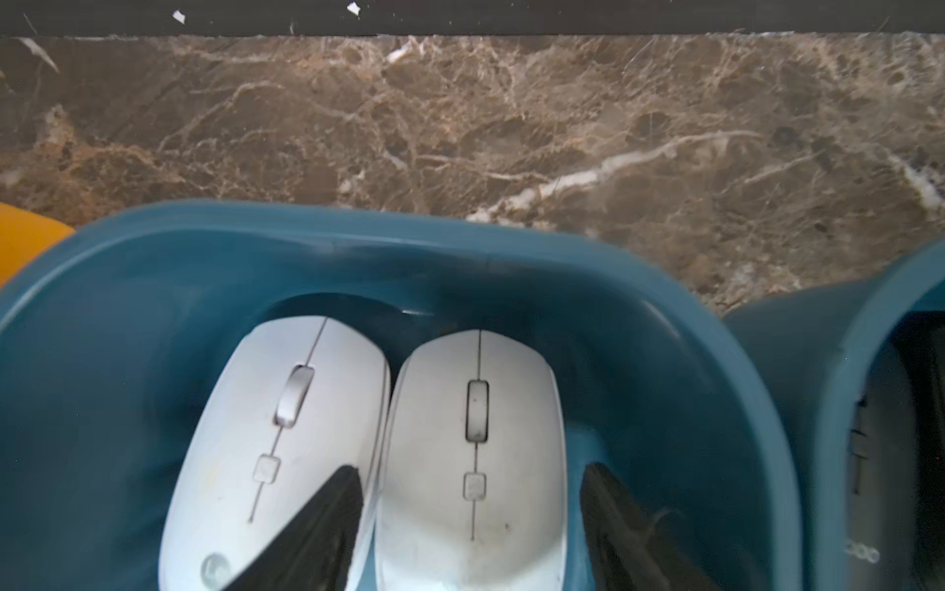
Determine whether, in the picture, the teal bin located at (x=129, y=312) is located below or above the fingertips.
above
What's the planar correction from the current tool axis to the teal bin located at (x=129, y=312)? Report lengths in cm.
left by 8.4 and up by 4.8
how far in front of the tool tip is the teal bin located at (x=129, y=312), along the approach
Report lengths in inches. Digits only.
0.3
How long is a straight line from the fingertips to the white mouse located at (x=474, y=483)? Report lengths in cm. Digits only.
0.1
